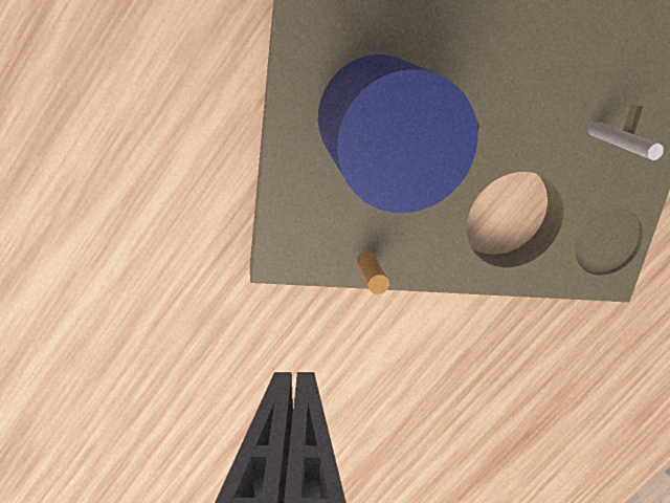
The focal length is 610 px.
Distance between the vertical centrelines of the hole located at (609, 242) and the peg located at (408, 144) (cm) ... 13.3
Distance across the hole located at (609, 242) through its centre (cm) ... 3.5
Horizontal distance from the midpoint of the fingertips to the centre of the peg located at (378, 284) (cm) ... 5.2
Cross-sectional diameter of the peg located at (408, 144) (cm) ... 4.9
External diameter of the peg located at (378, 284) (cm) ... 0.9
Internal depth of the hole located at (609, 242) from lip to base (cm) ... 0.3
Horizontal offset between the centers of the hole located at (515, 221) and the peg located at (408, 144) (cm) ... 8.4
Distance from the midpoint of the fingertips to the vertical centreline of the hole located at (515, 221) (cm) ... 11.5
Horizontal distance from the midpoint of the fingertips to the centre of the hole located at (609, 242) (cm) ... 16.6
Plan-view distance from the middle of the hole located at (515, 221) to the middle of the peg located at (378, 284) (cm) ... 7.2
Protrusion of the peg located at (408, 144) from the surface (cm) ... 4.9
